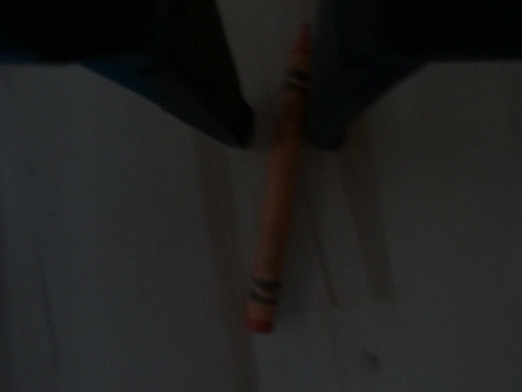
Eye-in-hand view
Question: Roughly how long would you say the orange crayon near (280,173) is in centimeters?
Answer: Roughly 7.2 cm.

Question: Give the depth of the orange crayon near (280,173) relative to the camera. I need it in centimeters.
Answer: Roughly 7.8 cm.

